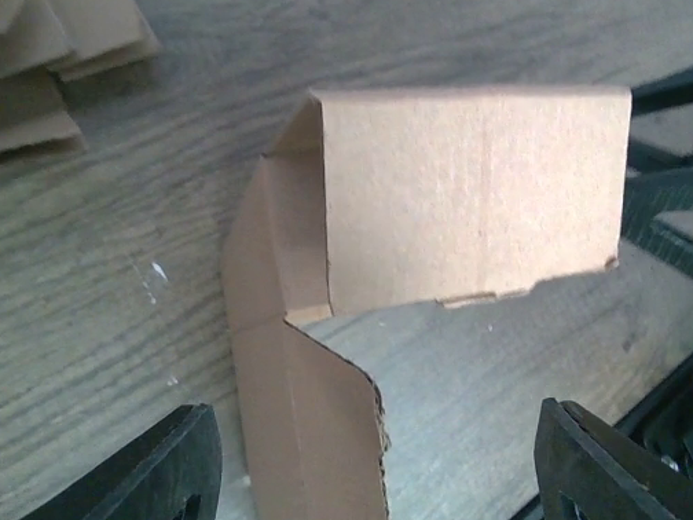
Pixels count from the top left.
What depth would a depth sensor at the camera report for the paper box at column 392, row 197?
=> 12.7 cm
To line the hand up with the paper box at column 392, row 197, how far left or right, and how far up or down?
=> 0.3 cm to the right; 2.6 cm up
